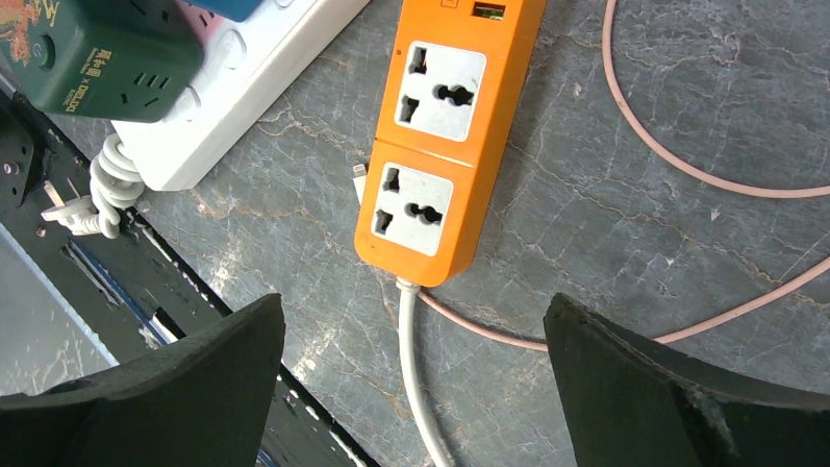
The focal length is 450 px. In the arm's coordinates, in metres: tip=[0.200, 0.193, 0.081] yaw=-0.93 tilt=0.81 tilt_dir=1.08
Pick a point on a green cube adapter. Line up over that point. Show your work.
Green cube adapter: at (104, 56)
Going straight down, the gripper lands at: (469, 269)
Offset right in the picture ≈ -0.143 m
Offset up in the picture ≈ 0.091 m
Picture right, in the arm's axes = (cos(yaw), sin(yaw)) = (cos(-0.93), sin(-0.93)) = (0.598, -0.802)
Picture up, in the arm's axes = (-sin(yaw), cos(yaw)) = (0.802, 0.598)
Move = offset right × picture right + offset up × picture up = -0.143 × (0.598, -0.802) + 0.091 × (0.802, 0.598) = (-0.013, 0.169) m
Target = tip + move = (0.200, 0.193) + (-0.013, 0.169) = (0.187, 0.362) m
Distance to move = √((-0.013)² + 0.169²) = 0.169 m
Already lined up (within 0.02 m)? 0.169 ≥ 0.02, so no
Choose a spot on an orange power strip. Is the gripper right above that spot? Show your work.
Orange power strip: at (466, 41)
Going straight down, the gripper lands at: (469, 269)
Offset right in the picture ≈ 0.002 m
Offset up in the picture ≈ 0.092 m
Picture right, in the arm's axes = (cos(yaw), sin(yaw)) = (cos(-0.93), sin(-0.93)) = (0.598, -0.802)
Picture up, in the arm's axes = (-sin(yaw), cos(yaw)) = (0.802, 0.598)
Move = offset right × picture right + offset up × picture up = 0.002 × (0.598, -0.802) + 0.092 × (0.802, 0.598) = (0.075, 0.053) m
Target = tip + move = (0.200, 0.193) + (0.075, 0.053) = (0.275, 0.246) m
Distance to move = √(0.075² + 0.053²) = 0.092 m
Lined up (within 0.02 m)? 0.092 ≥ 0.02, so no
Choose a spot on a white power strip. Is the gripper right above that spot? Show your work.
White power strip: at (260, 51)
Going straight down, the gripper lands at: (469, 269)
Offset right in the picture ≈ -0.101 m
Offset up in the picture ≈ 0.100 m
Picture right, in the arm's axes = (cos(yaw), sin(yaw)) = (cos(-0.93), sin(-0.93)) = (0.598, -0.802)
Picture up, in the arm's axes = (-sin(yaw), cos(yaw)) = (0.802, 0.598)
Move = offset right × picture right + offset up × picture up = -0.101 × (0.598, -0.802) + 0.100 × (0.802, 0.598) = (0.020, 0.141) m
Target = tip + move = (0.200, 0.193) + (0.020, 0.141) = (0.220, 0.334) m
Distance to move = √(0.020² + 0.141²) = 0.142 m
Lined up (within 0.02 m)? 0.142 ≥ 0.02, so no
